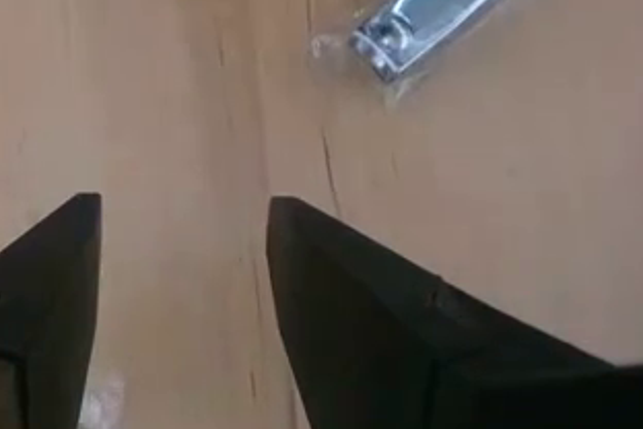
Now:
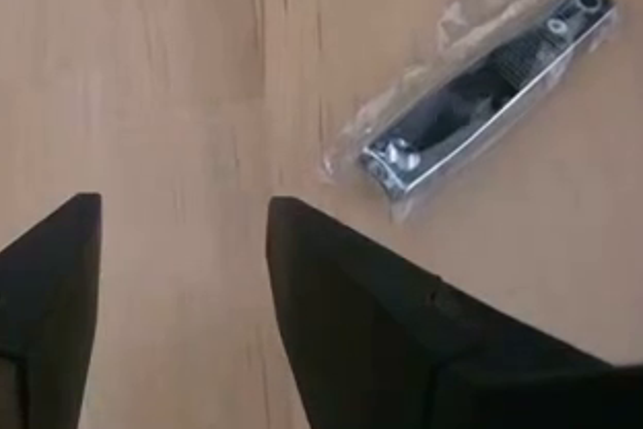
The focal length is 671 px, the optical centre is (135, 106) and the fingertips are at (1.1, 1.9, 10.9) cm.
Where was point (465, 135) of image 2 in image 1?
[462, 10]
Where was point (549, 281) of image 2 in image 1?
[548, 156]
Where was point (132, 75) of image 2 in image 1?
out of view
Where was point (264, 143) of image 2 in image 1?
[249, 32]
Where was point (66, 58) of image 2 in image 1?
out of view
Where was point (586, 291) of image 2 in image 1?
[587, 165]
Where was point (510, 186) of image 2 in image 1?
[509, 61]
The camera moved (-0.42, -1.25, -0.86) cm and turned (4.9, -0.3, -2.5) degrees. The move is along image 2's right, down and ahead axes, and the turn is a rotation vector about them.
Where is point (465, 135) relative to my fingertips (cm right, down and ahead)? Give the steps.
In image 1: (462, 10)
Lens distortion: small
With the camera's turn undone = (462, 10) rotated by (-4.9, 0.3, 2.5) degrees = (466, 82)
Parallax in y = 82 - 135 = -53 px
Pixels from centre = 82 - 106 = -24 px
Depth = (focal length · move down - pixels from centre · move ahead) / parallax = (671 · (-1.25) - (-24) · (-0.86)) / (-53) = (-838.75 - 20.64) / (-53) = -859.39 / (-53) = 16.2 cm
Right of the camera = (x - centre x) · depth / focal length = (465 - 135) · 16.2 / 671 = 8.0 cm
Down from the camera = (y - centre y) · depth / focal length = (135 - 106) · 16.2 / 671 = 0.7 cm
Offset = (right, down, depth) - fingertips = (8.0, 0.7, 16.2) - (1.1, 1.9, 10.9) = (6.9, -1.2, 5.3) cm
If I closed now, would that point be between the fingertips? no
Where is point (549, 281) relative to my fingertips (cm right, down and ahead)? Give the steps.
In image 1: (548, 156)
Lens distortion: small
With the camera's turn undone = (548, 156) rotated by (-4.9, 0.3, 2.5) degrees = (554, 233)
Parallax in y = 233 - 281 = -48 px
Pixels from centre = 233 - 106 = 127 px
Depth = (focal length · move down - pixels from centre · move ahead) / parallax = (671 · (-1.25) - 127 · (-0.86)) / (-48) = (-838.75 - (-109.22)) / (-48) = -729.53 / (-48) = 15.2 cm
Right of the camera = (x - centre x) · depth / focal length = (549 - 135) · 15.2 / 671 = 9.4 cm
Down from the camera = (y - centre y) · depth / focal length = (281 - 106) · 15.2 / 671 = 4.0 cm
Offset = (right, down, depth) - fingertips = (9.4, 4.0, 15.2) - (1.1, 1.9, 10.9) = (8.3, 2.1, 4.3) cm
If I closed now, would that point be between the fingertips? no
